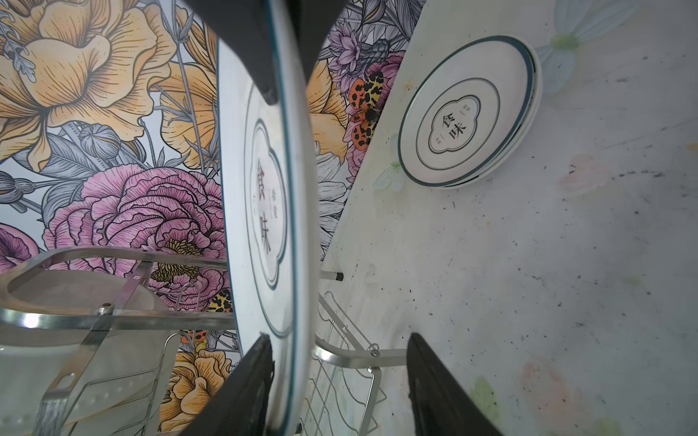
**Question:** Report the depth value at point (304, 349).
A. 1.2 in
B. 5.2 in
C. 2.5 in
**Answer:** C

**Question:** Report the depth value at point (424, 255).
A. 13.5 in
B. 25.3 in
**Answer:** A

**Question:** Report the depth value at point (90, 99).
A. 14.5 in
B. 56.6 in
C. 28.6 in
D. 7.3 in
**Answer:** A

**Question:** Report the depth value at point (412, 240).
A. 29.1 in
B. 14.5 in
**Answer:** B

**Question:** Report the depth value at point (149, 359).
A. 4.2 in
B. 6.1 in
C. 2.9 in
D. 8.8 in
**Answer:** D

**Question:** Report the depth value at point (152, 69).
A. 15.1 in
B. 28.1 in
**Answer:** A

